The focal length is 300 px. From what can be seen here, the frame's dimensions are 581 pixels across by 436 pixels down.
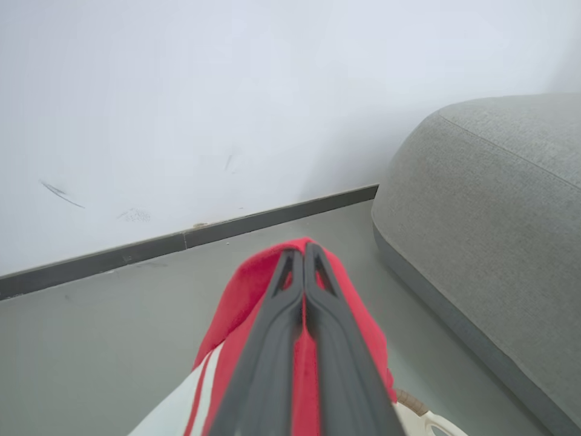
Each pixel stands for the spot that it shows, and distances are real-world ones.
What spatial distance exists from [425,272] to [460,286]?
0.220 ft

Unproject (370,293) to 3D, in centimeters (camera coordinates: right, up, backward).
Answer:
(16.8, -15.8, -59.9)

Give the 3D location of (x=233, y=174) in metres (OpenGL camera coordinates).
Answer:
(-0.112, 0.086, -0.596)

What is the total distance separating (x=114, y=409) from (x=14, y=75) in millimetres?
455

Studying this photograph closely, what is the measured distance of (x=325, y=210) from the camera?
0.789 metres

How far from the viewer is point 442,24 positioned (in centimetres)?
58.2

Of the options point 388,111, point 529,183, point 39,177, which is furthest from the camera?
point 388,111

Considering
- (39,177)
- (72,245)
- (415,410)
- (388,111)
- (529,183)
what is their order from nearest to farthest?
1. (415,410)
2. (529,183)
3. (39,177)
4. (72,245)
5. (388,111)

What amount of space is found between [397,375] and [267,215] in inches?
16.86

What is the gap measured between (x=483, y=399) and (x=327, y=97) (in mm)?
613

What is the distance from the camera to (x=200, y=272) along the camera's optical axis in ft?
1.981

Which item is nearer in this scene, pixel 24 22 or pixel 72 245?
pixel 24 22

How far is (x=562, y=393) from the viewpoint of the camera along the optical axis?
12.60 inches

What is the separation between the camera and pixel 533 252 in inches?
12.86

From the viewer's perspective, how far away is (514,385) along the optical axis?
0.404 m

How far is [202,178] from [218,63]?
0.668ft

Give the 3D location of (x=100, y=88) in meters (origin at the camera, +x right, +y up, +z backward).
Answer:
(-0.261, 0.178, -0.418)

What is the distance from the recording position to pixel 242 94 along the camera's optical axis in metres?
0.509

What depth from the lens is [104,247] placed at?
56.6 cm

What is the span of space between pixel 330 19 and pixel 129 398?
666 millimetres

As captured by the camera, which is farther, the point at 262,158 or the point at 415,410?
the point at 262,158

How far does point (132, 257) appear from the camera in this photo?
59.7 centimetres

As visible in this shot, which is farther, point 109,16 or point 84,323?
point 84,323
